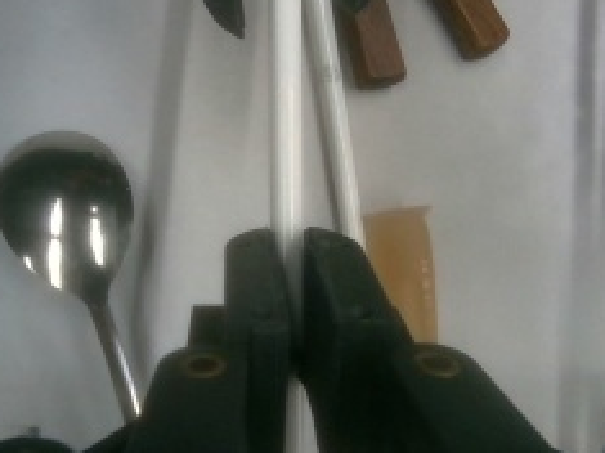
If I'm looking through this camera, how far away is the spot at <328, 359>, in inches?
Estimated at 3.0 in.
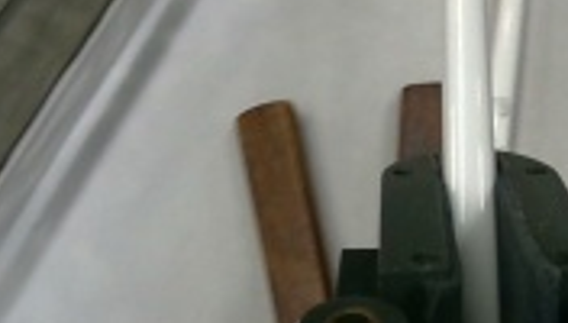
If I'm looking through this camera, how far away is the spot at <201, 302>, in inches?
Estimated at 7.1 in.
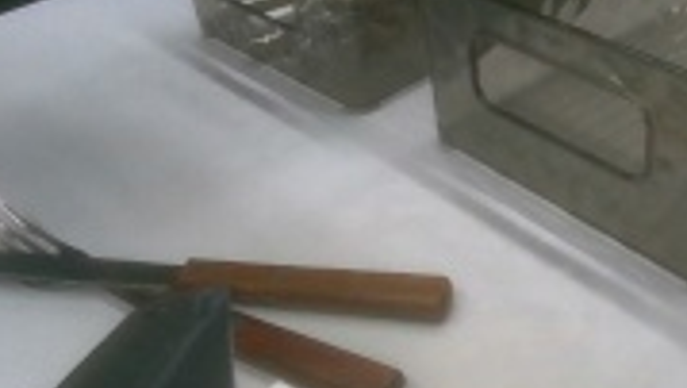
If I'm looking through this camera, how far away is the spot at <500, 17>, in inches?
Estimated at 11.4 in.
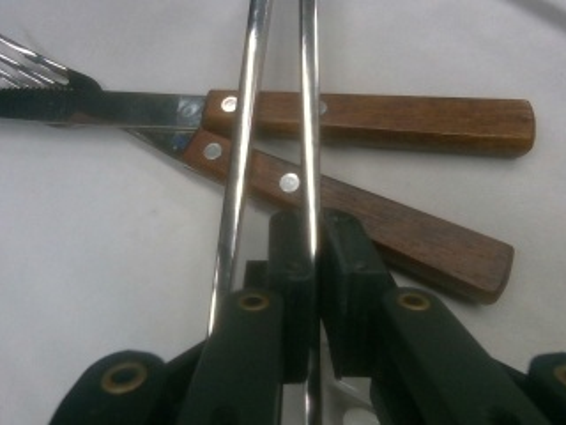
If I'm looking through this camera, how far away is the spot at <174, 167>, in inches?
Estimated at 5.1 in.
